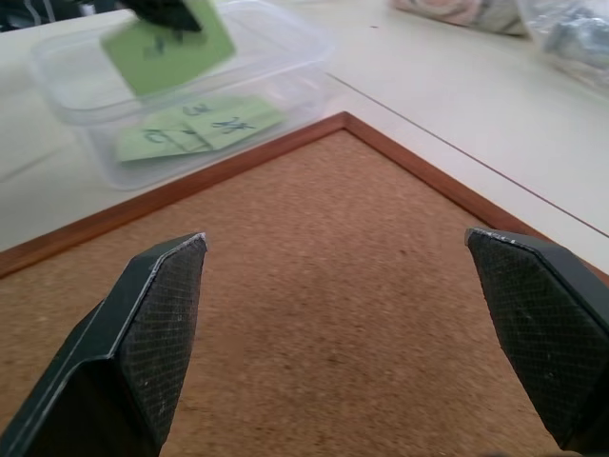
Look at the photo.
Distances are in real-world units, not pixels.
* **the spot at pixel 590,105 ↔ the spot at pixel 242,374 distance:** 38 centimeters
* **the spot at pixel 517,268 ↔ the green note at 168,43 distance:** 26 centimeters
* **the spot at pixel 450,241 ↔ the spot at pixel 145,364 distance:** 19 centimeters
* **the spot at pixel 172,242 ↔ the spot at pixel 429,264 distance:** 15 centimeters
